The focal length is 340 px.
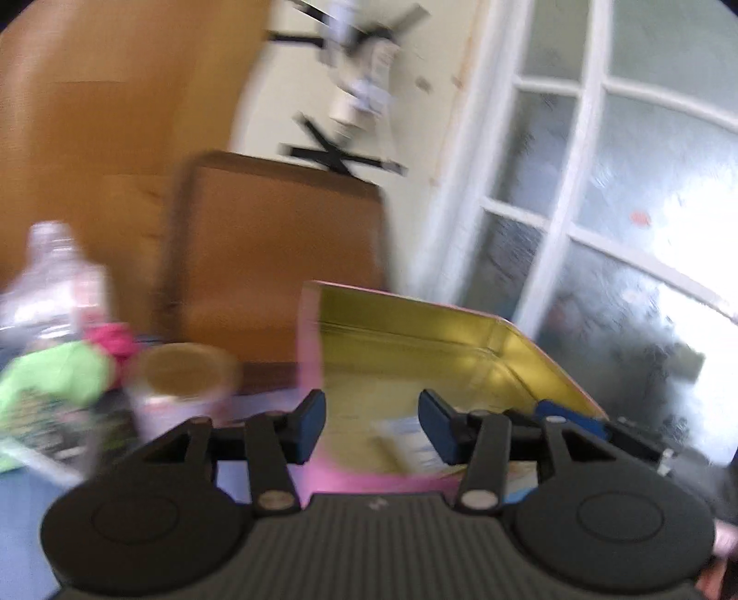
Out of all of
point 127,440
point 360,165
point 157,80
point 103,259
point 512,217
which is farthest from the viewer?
point 512,217

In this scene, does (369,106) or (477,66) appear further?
(477,66)

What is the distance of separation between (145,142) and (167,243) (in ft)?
0.455

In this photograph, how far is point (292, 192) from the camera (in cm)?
45.0

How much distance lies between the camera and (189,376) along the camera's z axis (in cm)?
23.4

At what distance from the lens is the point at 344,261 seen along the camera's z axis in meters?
0.536

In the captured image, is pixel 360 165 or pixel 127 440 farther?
pixel 360 165

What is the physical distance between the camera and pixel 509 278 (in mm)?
606

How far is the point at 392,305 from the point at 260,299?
0.184 meters

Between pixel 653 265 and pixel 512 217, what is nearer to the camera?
pixel 653 265

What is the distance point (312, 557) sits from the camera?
0.042 metres

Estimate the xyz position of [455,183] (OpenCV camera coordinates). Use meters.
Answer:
(0.153, -0.264, 0.634)

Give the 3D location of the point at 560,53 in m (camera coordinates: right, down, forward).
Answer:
(0.352, -0.507, 0.443)

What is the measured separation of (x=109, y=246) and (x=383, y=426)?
0.407 metres

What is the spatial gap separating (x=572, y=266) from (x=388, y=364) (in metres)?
0.333

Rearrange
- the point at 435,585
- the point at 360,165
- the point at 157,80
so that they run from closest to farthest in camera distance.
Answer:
the point at 435,585 < the point at 157,80 < the point at 360,165

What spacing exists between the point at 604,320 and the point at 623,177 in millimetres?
226

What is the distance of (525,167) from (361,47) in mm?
364

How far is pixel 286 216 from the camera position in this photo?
45.3cm

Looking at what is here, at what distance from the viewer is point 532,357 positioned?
437 mm

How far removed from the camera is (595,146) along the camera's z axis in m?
0.420

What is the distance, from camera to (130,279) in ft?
1.222

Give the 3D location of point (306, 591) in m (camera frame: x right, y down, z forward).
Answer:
(-0.010, 0.038, 0.035)
